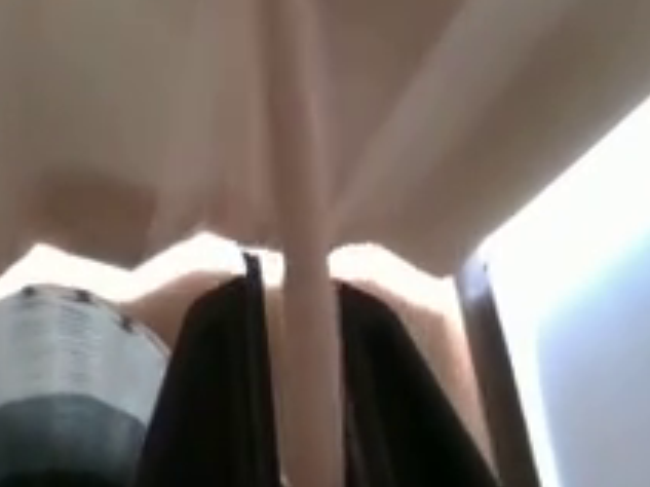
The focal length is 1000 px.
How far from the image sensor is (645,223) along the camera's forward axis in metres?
0.948

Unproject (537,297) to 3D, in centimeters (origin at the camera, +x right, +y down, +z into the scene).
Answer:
(22.7, 6.2, 111.9)

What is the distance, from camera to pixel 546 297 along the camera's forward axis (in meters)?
1.095

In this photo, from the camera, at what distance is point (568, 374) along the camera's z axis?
1.067m

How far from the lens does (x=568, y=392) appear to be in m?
1.067

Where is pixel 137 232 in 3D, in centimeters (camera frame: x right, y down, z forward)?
(-20.4, -1.0, 107.9)

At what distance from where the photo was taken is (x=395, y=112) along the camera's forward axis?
958mm

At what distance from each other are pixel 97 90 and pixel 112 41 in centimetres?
6.4

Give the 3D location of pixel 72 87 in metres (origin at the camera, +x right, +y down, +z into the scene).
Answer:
(-0.204, -0.124, 0.807)

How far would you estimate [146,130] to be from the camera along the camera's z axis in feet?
2.949

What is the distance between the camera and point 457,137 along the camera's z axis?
100.0 centimetres

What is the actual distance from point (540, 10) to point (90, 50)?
34.5 centimetres

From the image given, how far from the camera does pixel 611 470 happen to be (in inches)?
39.73

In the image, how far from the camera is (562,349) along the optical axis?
1.077 m
